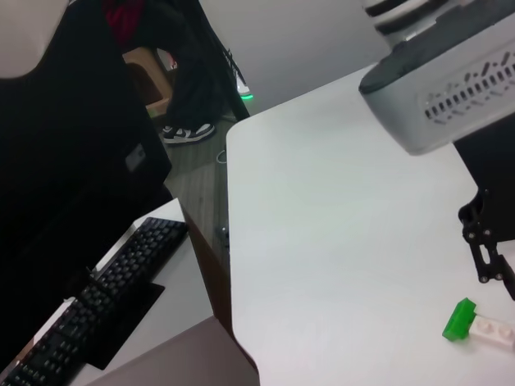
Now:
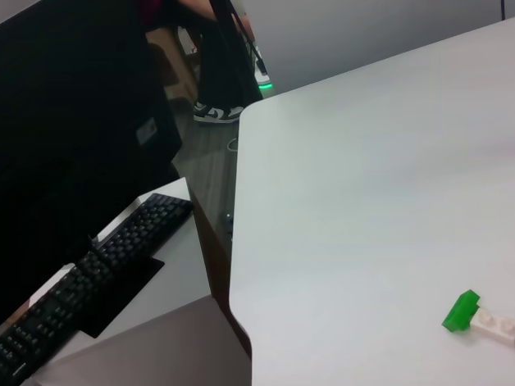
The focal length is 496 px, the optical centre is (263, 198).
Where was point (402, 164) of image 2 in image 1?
[389, 174]
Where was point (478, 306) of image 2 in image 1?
[475, 314]
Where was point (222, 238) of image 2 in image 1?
[219, 253]
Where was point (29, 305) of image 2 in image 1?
[34, 343]
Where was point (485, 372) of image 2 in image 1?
[488, 379]
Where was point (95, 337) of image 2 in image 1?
[103, 368]
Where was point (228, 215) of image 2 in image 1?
[223, 229]
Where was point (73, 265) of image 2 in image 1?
[74, 299]
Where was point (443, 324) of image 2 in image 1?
[443, 334]
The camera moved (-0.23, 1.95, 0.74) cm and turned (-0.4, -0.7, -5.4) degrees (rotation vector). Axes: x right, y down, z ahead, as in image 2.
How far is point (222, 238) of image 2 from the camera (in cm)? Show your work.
In image 1: (219, 253)
Lens distortion: small
Without the rotation = (219, 253) rotated by (0.4, 0.7, 5.4) degrees = (220, 245)
Parallax in y = 245 - 238 = 7 px, too small to triangulate
Estimated depth ≈ 166.2 cm
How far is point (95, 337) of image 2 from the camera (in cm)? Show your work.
In image 1: (103, 368)
Lens distortion: small
Without the rotation = (103, 368) rotated by (0.4, 0.7, 5.4) degrees = (95, 348)
Parallax in y = 348 - 337 = 11 px
Pixels from centre = 348 - 198 = 150 px
Depth = (focal length · move down - pixels from centre · move ahead) / parallax = (496 · 1.95 - 150 · 0.74) / 11 = (967.2 - 111) / 11 = 856.2 / 11 = 77.8 cm
